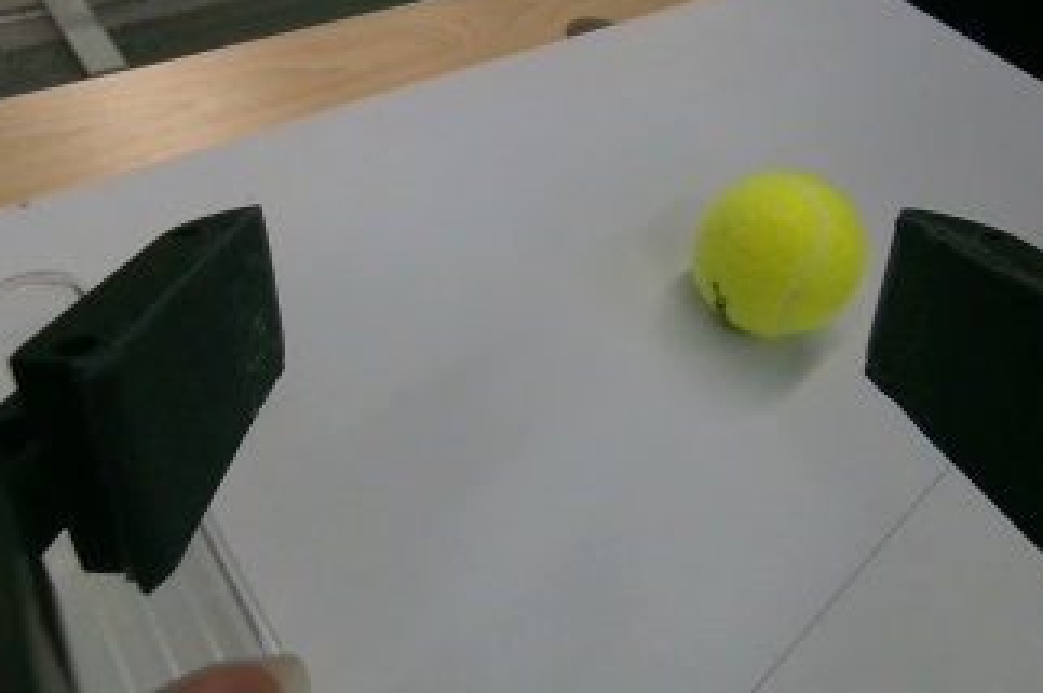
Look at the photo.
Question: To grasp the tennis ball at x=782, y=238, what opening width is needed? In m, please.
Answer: 0.062 m

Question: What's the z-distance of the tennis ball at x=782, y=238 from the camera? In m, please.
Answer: 0.256 m

